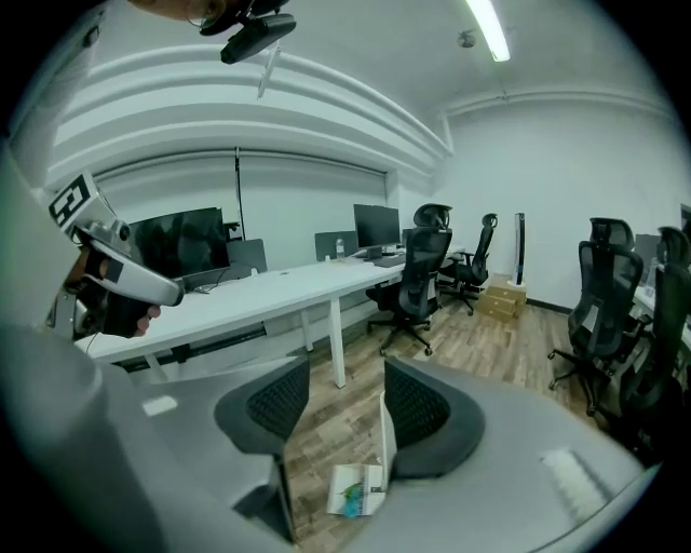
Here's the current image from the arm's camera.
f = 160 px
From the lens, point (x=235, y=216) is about 1.12 meters away.
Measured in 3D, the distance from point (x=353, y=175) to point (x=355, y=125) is 0.55 meters.
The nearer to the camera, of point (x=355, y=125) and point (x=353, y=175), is point (x=355, y=125).
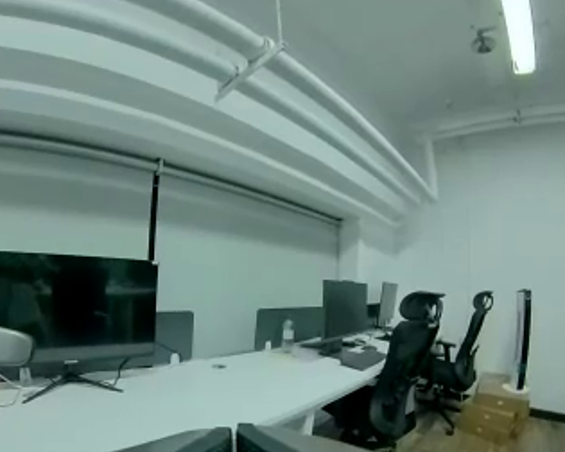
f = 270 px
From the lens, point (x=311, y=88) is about 1.24 meters away.
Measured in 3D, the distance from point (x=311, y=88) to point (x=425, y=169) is 2.09 meters.
